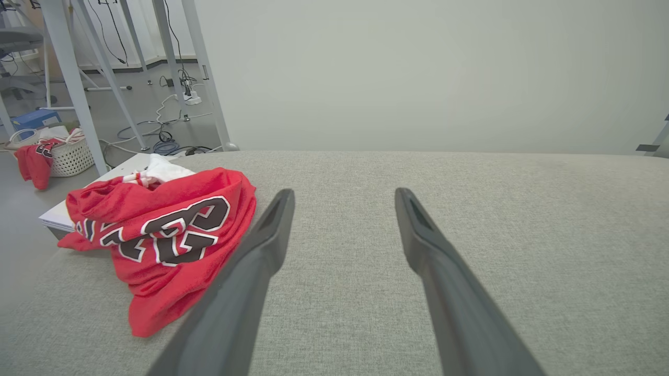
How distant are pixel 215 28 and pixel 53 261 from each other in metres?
0.516

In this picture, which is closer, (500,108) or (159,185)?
(159,185)

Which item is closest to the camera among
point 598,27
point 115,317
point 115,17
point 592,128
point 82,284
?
point 115,317

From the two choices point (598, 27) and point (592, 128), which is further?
point (592, 128)

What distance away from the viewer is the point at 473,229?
0.286 meters

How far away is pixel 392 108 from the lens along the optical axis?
0.630 m

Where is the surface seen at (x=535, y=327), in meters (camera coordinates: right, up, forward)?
(0.168, -0.123, 0.202)

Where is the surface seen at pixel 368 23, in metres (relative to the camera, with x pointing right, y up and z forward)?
(0.073, 0.325, 0.524)

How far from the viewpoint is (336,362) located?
190mm

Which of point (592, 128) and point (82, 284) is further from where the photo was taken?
point (592, 128)

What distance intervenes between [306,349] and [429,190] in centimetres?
24.3

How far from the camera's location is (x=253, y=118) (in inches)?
26.78

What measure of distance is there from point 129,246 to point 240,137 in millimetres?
540

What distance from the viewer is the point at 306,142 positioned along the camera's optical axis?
70.9 cm

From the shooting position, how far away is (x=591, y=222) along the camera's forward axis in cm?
29.2

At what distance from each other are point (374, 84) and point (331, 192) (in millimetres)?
363

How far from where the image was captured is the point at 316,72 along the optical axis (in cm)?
59.2

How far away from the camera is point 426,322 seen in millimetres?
209

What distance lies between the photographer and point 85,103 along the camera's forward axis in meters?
0.819

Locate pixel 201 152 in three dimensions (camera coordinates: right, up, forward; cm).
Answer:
(-57.5, 12.0, 110.6)

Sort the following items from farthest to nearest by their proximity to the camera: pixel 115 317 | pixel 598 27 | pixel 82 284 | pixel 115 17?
pixel 115 17 → pixel 598 27 → pixel 82 284 → pixel 115 317

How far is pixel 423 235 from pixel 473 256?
0.221 metres

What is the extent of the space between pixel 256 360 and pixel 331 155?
320 millimetres
